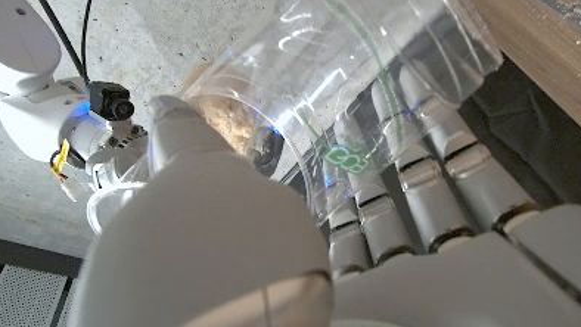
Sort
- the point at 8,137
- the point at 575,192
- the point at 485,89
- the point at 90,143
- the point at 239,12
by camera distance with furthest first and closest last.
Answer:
the point at 8,137 → the point at 239,12 → the point at 485,89 → the point at 575,192 → the point at 90,143

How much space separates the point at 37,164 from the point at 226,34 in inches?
28.53

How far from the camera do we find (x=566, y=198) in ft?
1.39

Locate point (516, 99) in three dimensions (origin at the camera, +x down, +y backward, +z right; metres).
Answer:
(-0.110, -0.556, 0.422)

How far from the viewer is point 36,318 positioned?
126.0 cm

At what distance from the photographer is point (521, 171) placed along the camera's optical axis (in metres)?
0.50

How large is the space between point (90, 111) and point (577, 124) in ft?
2.14

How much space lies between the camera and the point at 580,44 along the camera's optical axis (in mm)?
280

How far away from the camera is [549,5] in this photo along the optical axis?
0.29 m

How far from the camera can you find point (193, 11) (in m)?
0.88

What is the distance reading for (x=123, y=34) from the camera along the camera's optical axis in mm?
909

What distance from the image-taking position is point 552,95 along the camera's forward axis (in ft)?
1.53

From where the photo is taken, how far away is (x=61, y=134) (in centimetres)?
37.7

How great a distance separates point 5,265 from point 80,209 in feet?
1.00

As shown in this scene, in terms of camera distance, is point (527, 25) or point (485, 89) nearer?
point (527, 25)

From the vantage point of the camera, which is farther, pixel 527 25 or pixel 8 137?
pixel 8 137

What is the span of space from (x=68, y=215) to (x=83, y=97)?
1104 millimetres

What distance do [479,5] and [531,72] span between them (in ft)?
0.46

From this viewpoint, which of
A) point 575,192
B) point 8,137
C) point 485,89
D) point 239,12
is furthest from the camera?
point 8,137

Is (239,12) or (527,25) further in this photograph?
(239,12)

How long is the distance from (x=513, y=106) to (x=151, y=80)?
0.91 metres

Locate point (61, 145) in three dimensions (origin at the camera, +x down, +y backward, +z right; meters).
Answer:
(-0.016, -0.374, -0.226)

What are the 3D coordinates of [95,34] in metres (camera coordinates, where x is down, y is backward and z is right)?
(-0.289, -0.907, -0.467)
